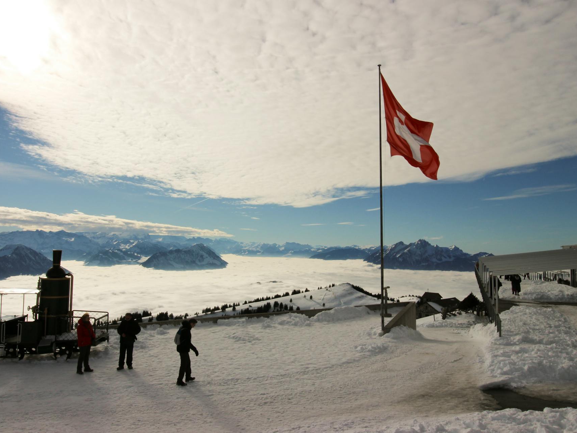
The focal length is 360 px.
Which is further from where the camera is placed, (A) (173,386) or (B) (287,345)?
(B) (287,345)

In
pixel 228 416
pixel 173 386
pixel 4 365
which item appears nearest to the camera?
pixel 228 416

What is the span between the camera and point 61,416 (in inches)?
283

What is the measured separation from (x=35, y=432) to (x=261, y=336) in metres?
9.17

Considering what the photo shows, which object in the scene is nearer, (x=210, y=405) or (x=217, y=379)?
(x=210, y=405)

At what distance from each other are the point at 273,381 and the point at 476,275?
1554 inches

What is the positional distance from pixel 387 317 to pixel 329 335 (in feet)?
16.7

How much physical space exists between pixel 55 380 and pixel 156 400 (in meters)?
3.46

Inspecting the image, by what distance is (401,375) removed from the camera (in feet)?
32.5

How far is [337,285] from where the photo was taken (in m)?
43.5

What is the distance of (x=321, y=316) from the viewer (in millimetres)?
18677

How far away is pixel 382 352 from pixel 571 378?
5083 millimetres

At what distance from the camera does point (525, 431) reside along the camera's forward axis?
6.08 metres

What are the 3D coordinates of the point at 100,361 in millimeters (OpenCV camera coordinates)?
(-5864, 4526, 11261)

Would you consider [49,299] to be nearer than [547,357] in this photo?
No

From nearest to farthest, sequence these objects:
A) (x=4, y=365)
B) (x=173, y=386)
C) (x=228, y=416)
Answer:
(x=228, y=416)
(x=173, y=386)
(x=4, y=365)

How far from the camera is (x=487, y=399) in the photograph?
822cm

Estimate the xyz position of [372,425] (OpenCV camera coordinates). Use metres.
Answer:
(1.53, 3.83, 6.66)

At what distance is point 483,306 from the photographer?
875 inches

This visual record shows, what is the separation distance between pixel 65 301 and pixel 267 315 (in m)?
9.13

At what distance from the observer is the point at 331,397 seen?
832 centimetres

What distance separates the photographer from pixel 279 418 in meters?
7.12

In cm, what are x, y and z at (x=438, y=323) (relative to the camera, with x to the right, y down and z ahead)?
(831, 598, 2027)
